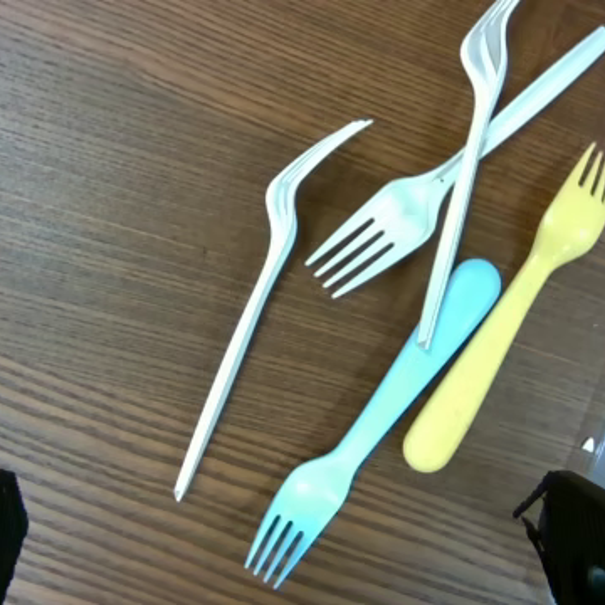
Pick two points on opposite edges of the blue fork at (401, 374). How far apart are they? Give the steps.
Real size ≈ 15.9 cm
Opposite edges: (254, 572), (486, 263)
Size in the image = √((486 - 254)² + (572 - 263)²) = 386 px
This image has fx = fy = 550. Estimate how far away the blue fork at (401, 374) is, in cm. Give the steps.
Depth = focal length × real size / size in the image = 550 × 15.9 / 386 = 22.7 cm
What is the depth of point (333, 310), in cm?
22.7
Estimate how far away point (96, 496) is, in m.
0.22
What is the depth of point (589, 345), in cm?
24.0
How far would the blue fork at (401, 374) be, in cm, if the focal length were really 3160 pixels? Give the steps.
Depth = focal length × real size / size in the image = 3160 × 15.9 / 386 = 130.2 cm
